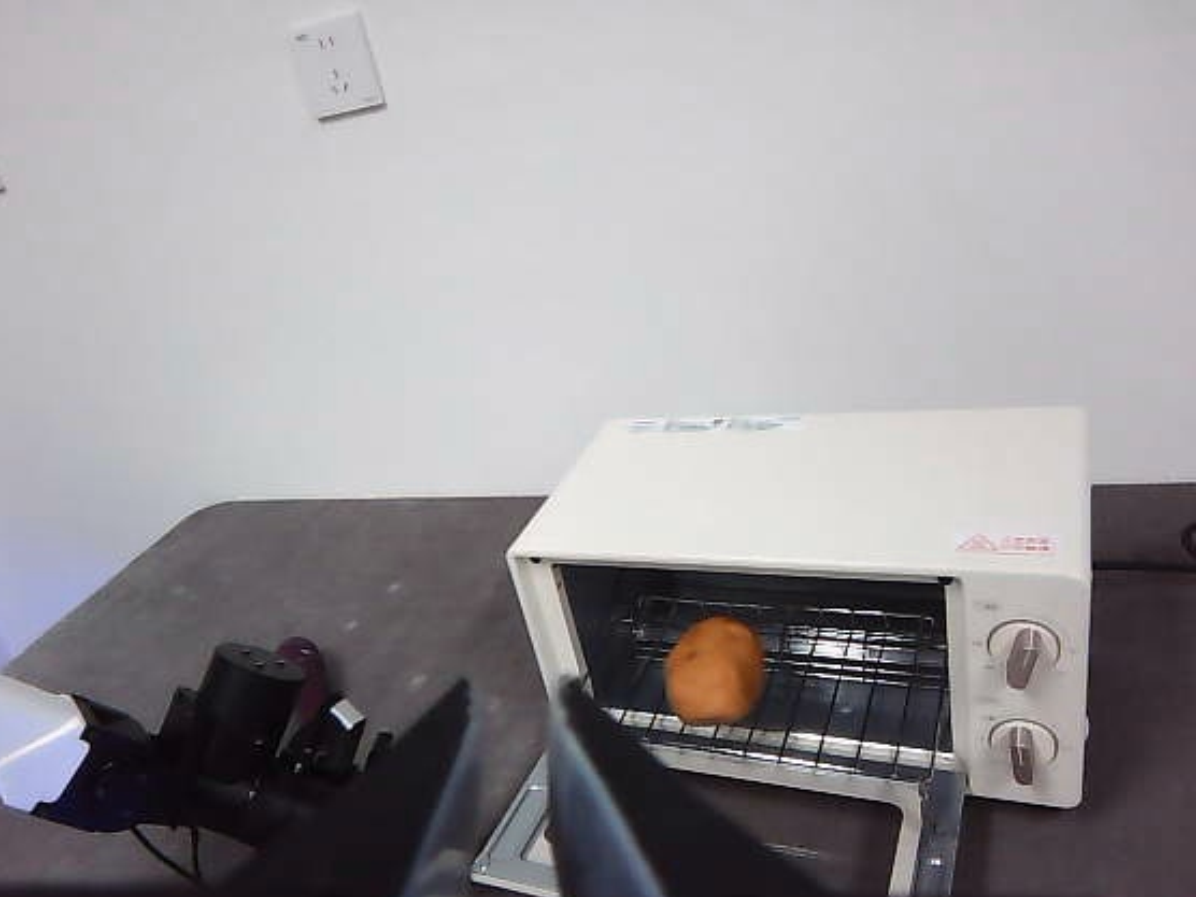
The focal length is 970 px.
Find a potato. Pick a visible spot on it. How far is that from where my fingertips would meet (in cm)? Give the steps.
Where the fingertips would meet: pixel (524, 700), depth ≈ 13.4 cm
Potato: pixel (715, 676), depth ≈ 66.4 cm
Ahead = object depth - fingertip depth = 66.4 - 13.4 = 53.0 cm
Right of the fingertips ≈ 13.0 cm
Down from the fingertips ≈ 8.6 cm
Straight-line distance = √(ahead² + right² + down²) = √(53.0² + 13.0² + 8.6²) = 55.2 cm
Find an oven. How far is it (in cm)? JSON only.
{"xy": [902, 553], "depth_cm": 57.4}
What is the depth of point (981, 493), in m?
0.608
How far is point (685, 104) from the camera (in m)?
0.885
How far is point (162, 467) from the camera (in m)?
1.377
